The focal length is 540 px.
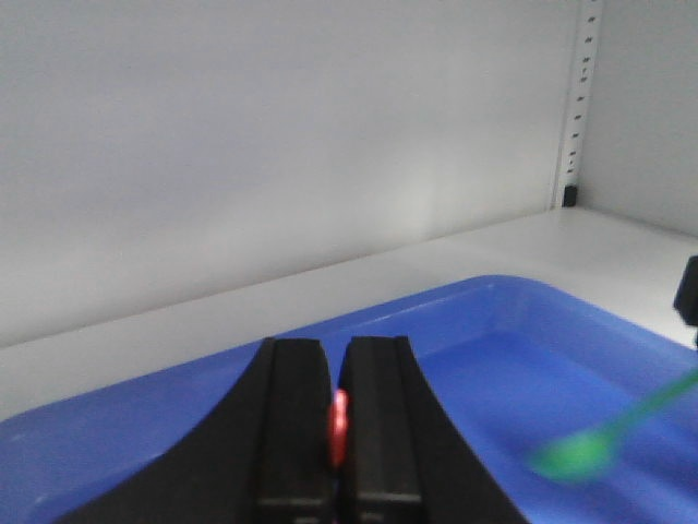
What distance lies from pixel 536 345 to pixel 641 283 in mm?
172

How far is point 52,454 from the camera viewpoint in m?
0.235

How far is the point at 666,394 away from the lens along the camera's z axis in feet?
0.865

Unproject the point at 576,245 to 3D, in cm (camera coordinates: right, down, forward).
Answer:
(22.9, 0.5, 51.7)

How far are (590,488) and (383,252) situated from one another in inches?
11.31

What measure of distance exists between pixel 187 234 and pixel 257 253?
62mm

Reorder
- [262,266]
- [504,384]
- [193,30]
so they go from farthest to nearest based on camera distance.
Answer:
[262,266] → [193,30] → [504,384]

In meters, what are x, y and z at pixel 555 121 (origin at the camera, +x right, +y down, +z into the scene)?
(0.238, -0.128, 0.587)

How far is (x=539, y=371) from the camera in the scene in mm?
317

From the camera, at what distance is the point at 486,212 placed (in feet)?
1.883

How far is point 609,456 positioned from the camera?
0.255m

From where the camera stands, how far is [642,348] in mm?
283

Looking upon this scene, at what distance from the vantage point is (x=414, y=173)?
0.503m

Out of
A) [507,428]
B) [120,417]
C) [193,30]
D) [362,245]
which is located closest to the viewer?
[120,417]

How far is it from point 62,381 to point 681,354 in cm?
33.5

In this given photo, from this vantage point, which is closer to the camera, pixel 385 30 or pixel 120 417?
pixel 120 417

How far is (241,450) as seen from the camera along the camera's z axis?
0.244ft

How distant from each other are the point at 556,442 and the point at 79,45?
0.346 meters

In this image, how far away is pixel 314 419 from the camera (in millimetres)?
86

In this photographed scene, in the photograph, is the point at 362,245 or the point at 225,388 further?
the point at 362,245

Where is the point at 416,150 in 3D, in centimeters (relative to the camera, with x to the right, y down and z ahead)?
(7.4, -8.3, 49.6)

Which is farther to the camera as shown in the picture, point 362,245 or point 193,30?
point 362,245

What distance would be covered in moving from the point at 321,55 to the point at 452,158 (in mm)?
176
